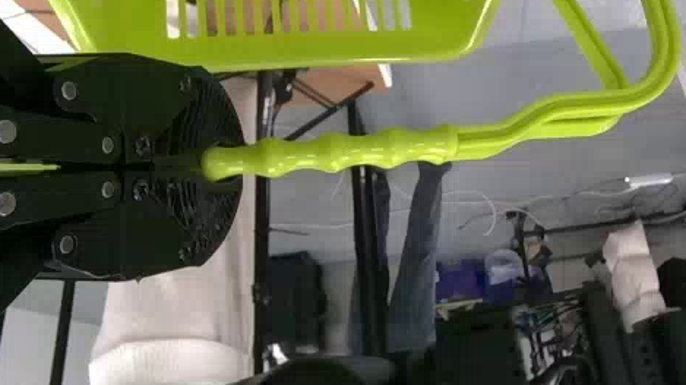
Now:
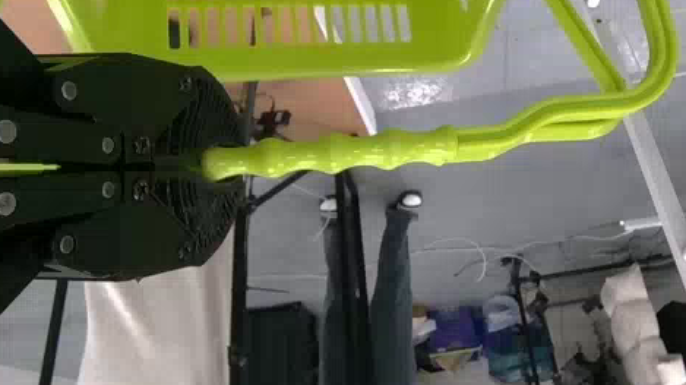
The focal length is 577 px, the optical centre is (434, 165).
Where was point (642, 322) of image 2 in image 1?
[643, 277]
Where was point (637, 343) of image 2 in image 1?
[637, 296]
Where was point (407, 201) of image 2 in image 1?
hidden
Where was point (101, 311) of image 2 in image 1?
hidden
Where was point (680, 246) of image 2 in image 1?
out of view
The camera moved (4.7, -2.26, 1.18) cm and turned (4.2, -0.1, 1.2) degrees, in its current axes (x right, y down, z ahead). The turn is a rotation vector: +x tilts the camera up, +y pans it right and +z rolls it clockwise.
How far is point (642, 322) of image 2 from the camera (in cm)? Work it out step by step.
In image 1: (643, 277)
Lens distortion: small
Corrected for the turn = (643, 277) rotated by (-4.2, 0.1, -1.2) degrees = (650, 317)
Shift in x = 650 - 642 = 8 px, too small to triangulate
Depth by eye: about 292.3 cm
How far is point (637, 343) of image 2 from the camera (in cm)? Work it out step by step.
In image 1: (637, 296)
Lens distortion: small
Corrected for the turn = (637, 296) rotated by (-4.2, 0.1, -1.2) degrees = (645, 337)
Shift in x = 645 - 637 = 8 px, too small to triangulate
Depth by eye: about 290.1 cm
